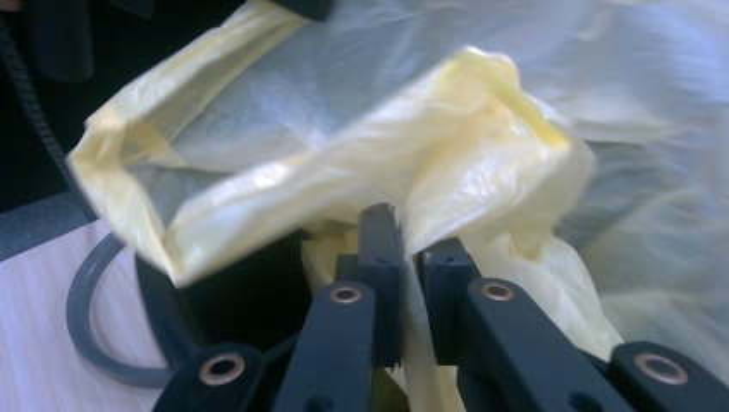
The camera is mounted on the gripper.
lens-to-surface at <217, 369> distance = 2.3 inches
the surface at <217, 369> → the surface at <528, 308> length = 2.1 inches
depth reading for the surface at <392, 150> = 5.2 inches
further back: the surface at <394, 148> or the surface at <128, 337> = The surface at <128, 337>
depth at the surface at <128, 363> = 14.8 inches
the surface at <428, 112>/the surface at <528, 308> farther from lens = The surface at <428, 112>
